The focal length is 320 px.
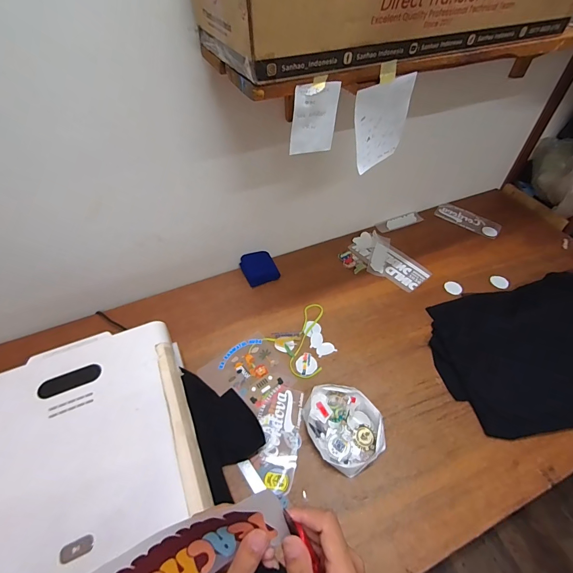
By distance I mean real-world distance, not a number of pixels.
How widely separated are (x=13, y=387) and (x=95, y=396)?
0.168 metres

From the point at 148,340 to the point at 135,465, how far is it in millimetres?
256

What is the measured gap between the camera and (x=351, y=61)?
1.563ft

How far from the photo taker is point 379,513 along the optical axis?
680mm

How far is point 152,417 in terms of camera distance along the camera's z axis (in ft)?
2.079

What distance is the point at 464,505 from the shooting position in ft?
2.240

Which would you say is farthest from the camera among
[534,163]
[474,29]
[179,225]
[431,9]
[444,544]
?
[534,163]

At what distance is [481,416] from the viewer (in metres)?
0.789

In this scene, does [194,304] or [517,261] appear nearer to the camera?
[194,304]

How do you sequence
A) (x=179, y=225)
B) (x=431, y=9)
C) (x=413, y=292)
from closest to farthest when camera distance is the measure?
(x=431, y=9) < (x=179, y=225) < (x=413, y=292)

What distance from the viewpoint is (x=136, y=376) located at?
684 mm

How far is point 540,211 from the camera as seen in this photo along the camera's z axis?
4.371 ft

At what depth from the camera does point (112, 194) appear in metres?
0.789

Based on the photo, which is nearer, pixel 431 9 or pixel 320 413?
pixel 431 9

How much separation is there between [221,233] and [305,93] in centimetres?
61.7

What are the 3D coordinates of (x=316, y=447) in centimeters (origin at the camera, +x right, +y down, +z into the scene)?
(6.9, 36.7, 73.5)

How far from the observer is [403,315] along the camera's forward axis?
100.0 centimetres

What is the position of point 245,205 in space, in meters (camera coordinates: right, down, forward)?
(-0.129, -0.255, 1.011)

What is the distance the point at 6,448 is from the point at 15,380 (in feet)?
0.437

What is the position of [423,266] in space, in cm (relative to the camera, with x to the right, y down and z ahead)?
(50.0, -7.4, 117.0)

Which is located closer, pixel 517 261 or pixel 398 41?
pixel 398 41

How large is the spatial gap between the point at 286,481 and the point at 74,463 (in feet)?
1.378

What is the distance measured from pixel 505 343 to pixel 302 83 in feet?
2.500
